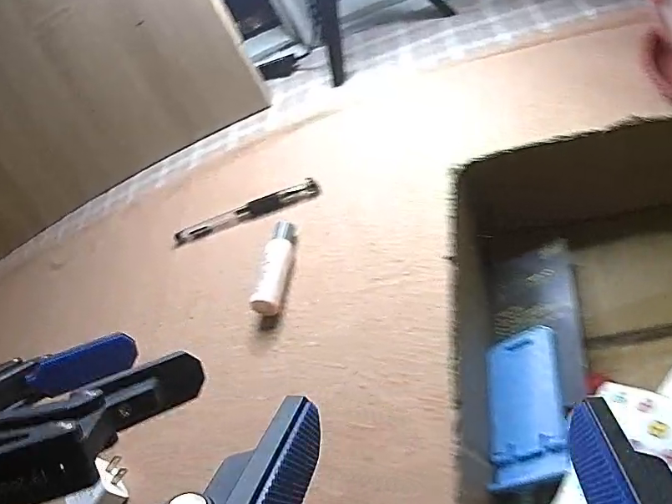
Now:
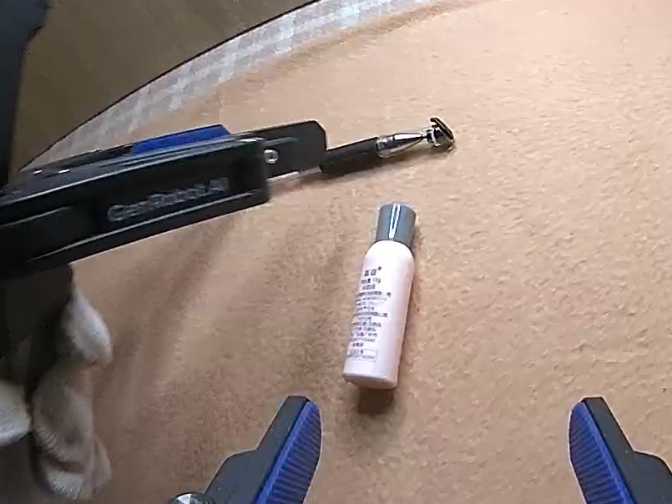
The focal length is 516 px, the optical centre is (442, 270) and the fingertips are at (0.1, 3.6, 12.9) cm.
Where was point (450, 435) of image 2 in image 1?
[304, 333]
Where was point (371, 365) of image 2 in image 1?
[262, 296]
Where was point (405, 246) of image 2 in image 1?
[288, 241]
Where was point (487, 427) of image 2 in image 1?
[323, 325]
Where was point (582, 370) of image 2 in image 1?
[372, 290]
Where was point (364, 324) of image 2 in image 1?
[261, 277]
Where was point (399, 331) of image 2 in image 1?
[282, 282]
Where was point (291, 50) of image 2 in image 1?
[236, 146]
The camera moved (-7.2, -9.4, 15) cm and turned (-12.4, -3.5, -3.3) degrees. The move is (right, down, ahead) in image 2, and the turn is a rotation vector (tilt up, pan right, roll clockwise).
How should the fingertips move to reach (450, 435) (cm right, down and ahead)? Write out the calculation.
Match in image 1: (304, 333)
Lens distortion: small
Corrected for the turn = (304, 333) rotated by (12.4, 3.5, 3.3) degrees = (337, 214)
Disparity in y = 214 − 435 = -221 px
Pixels from centre = 214 − 270 = -56 px
Depth = (focal length × move down − pixels from centre × move ahead) ÷ disparity = (516 × (-9.4) − (-56) × 15) ÷ (-221) = (-4850.4 − (-840)) ÷ (-221) = -4010.4 ÷ (-221) = 18.1 cm
Right of the camera ≈ 0.3 cm
Down from the camera ≈ 6.0 cm
From the fingertips = (right, down, depth) − fingertips = (0.3, 6.0, 18.1) − (0.1, 3.6, 12.9) = (0.2, 2.4, 5.2) cm
If I closed now, would that point be between the fingertips? no
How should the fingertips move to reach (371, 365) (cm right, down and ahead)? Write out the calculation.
Match in image 1: (262, 296)
Lens distortion: small
Corrected for the turn = (262, 296) rotated by (12.4, 3.5, 3.3) degrees = (296, 175)
Disparity in y = 175 − 365 = -190 px
Pixels from centre = 175 − 270 = -95 px
Depth = (focal length × move down − pixels from centre × move ahead) ÷ disparity = (516 × (-9.4) − (-95) × 15) ÷ (-190) = (-4850.4 − (-1425)) ÷ (-190) = -3425.4 ÷ (-190) = 18.0 cm
Right of the camera = (x − centre x) × depth ÷ focal length = (371 − 442) × 18.0 ÷ 516 = -2.5 cm
Down from the camera = (y − centre y) × depth ÷ focal length = (365 − 270) × 18.0 ÷ 516 = 3.3 cm
From the fingertips = (right, down, depth) − fingertips = (-2.5, 3.3, 18.0) − (0.1, 3.6, 12.9) = (-2.6, -0.3, 5.1) cm
If I closed now, would that point be between the fingertips? no
